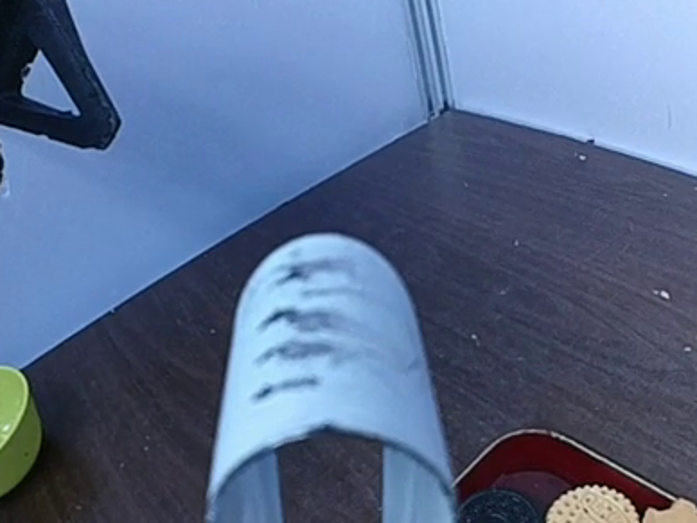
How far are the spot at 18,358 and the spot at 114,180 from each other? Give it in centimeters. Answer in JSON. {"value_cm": 19.8}
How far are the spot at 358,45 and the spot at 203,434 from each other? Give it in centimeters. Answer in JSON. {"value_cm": 47.4}
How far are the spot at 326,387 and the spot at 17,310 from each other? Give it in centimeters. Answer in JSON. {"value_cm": 57.0}
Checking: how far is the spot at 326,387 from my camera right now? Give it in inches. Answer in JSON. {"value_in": 1.8}
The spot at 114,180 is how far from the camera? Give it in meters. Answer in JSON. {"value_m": 0.546}
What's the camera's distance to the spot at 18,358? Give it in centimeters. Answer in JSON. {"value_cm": 53.1}
